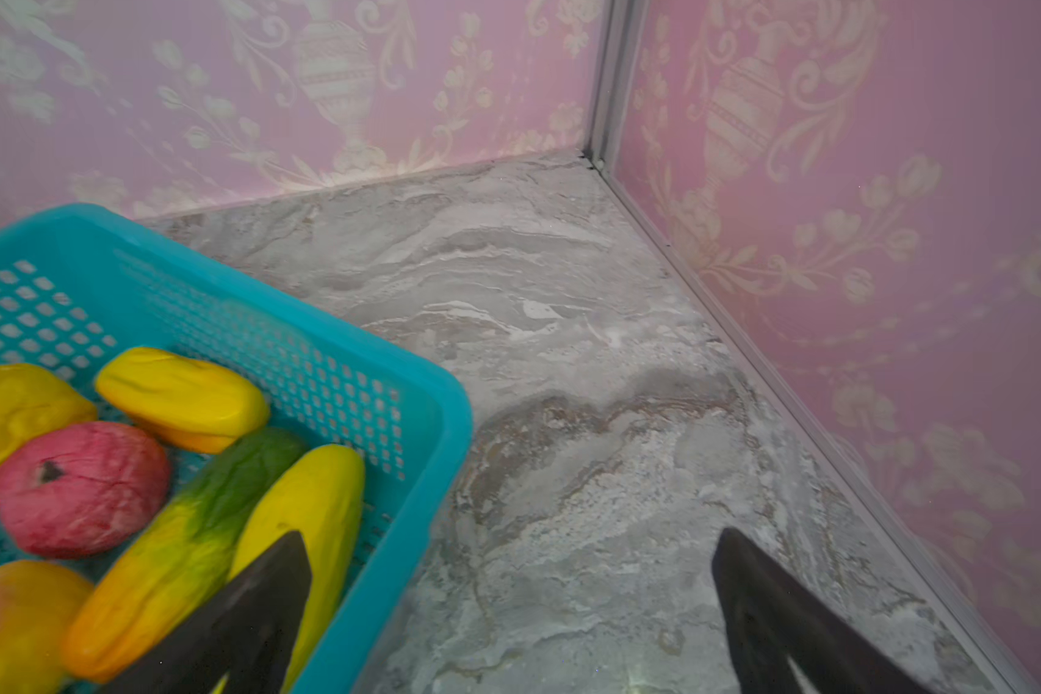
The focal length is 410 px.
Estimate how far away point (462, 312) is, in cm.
38.0
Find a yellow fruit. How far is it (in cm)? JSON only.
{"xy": [188, 400], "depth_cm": 27.0}
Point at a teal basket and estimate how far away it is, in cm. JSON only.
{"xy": [71, 288], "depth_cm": 31.3}
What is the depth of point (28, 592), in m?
0.195
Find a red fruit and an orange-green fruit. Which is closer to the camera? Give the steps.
Red fruit: pixel (79, 489), depth ≈ 22.3 cm
Orange-green fruit: pixel (42, 598), depth ≈ 19.7 cm
Comparison: 19.7 < 22.3
Answer: orange-green fruit
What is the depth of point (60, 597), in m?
0.201
